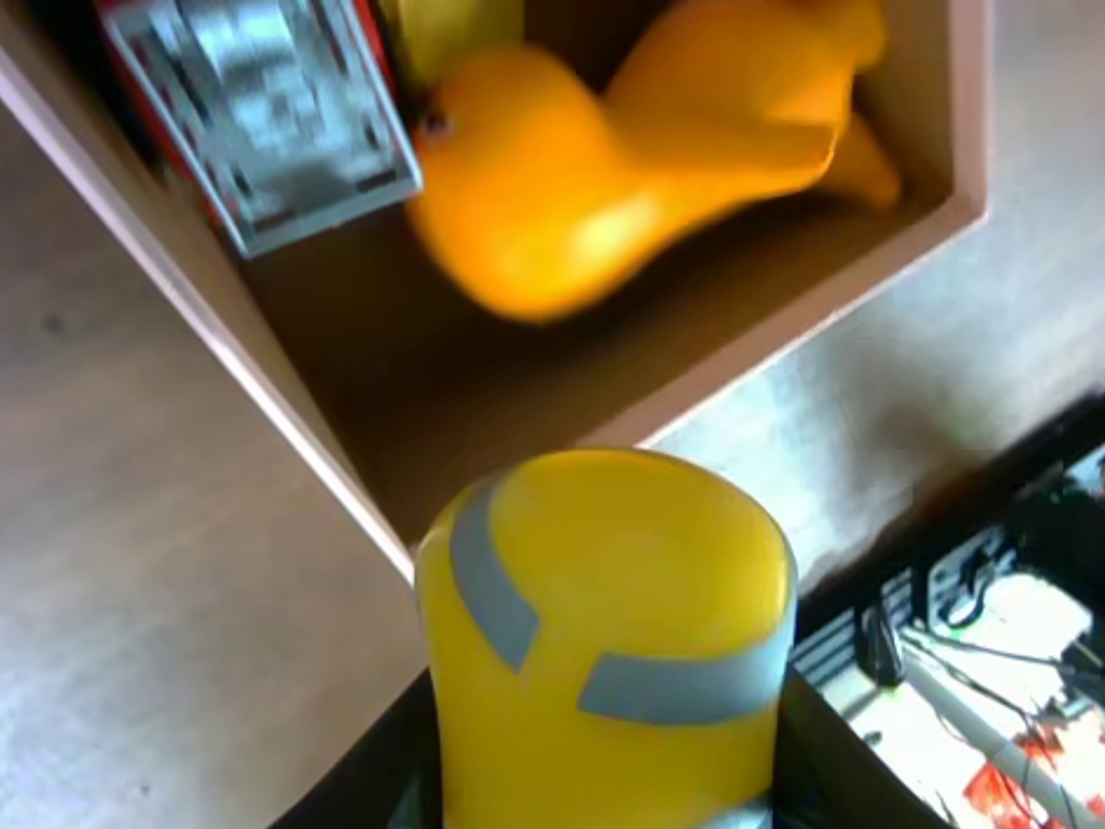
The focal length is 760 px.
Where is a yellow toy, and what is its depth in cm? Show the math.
Position in the image: (574, 176)
Edge pixels: (410, 215), (849, 98)
Size in the image = √((849 - 410)² + (215 - 98)²) = 454 px
True size ≈ 11.9 cm
Depth = focal length × true size / size in the image = 760 × 11.9 / 454 = 19.9 cm
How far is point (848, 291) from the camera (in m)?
0.203
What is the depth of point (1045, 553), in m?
0.473
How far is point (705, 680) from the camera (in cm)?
7.6
